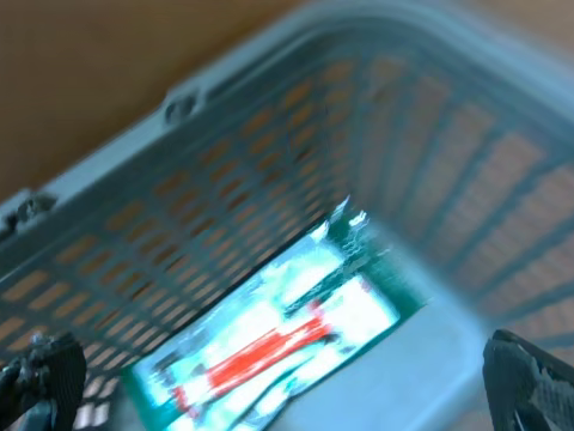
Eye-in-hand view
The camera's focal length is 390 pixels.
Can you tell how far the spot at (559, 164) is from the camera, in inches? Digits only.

7.6

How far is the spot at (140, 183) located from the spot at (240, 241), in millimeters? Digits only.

130

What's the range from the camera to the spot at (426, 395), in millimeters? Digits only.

365

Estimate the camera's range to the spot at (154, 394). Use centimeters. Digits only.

38.0

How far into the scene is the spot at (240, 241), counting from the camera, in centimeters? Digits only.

34.0

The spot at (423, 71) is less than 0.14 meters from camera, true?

no

